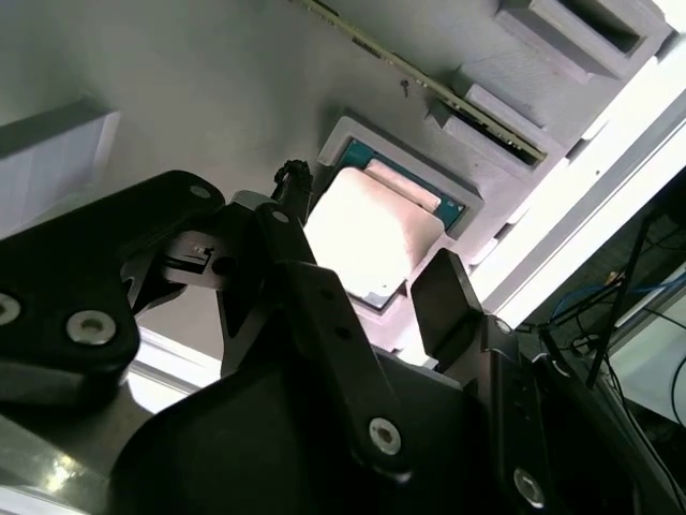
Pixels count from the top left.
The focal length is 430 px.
From the viewpoint of this photo, the surface at <128, 304> is 7.1 cm away.
Behind the surface at <63, 174>, at a greater camera distance, sits the surface at <361, 309>, by 3.4 cm.
Along the camera's viewing axis, the surface at <337, 90> is 14.1 cm out.
The surface at <53, 20> is at a depth of 13.5 cm.
As for the surface at <351, 451> and the surface at <676, 252>, the farther away is the surface at <676, 252>.
Measured in 3D, the distance from the surface at <128, 304> to the surface at <361, 309> is 11.0 cm.
Measured point to point, the surface at <676, 252> and the surface at <63, 174> are 134.4 cm apart.
